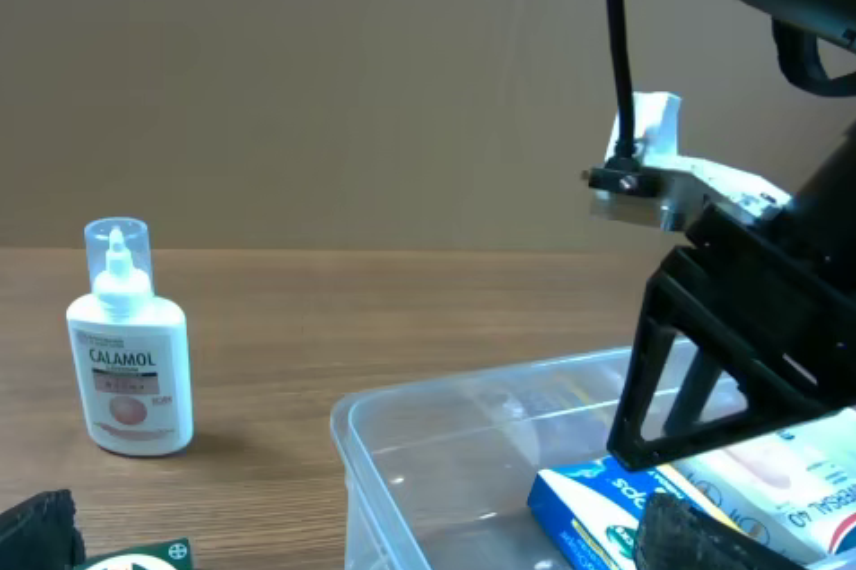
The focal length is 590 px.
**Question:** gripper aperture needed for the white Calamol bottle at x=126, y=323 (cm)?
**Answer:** 6.1 centimetres

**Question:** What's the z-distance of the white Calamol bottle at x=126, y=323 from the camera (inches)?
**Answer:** 11.6 inches

